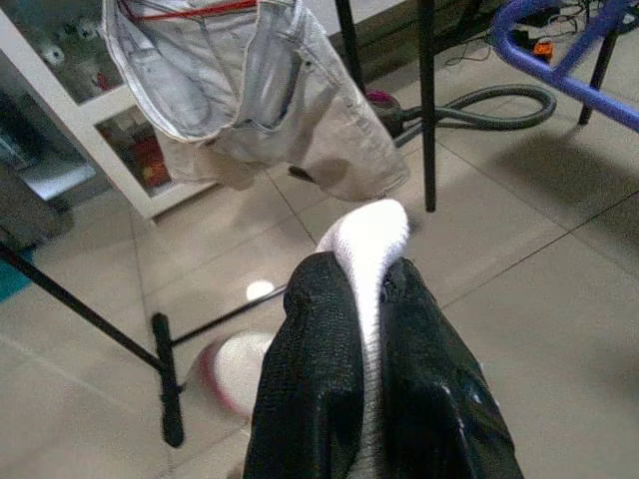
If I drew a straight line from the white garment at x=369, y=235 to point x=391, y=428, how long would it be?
Best guess: 3.6 cm.
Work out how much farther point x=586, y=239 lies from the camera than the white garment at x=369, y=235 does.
Point x=586, y=239 is farther by 82.0 cm.
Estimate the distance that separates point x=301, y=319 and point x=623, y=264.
102.1 cm
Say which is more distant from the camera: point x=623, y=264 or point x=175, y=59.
Point x=623, y=264 sits farther back.
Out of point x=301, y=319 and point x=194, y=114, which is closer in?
Point x=301, y=319 is nearer the lens.
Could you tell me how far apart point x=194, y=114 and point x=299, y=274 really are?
Roughly 62.4 cm.
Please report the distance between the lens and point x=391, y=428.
6.2 cm.
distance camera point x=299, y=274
8.1 cm from the camera.
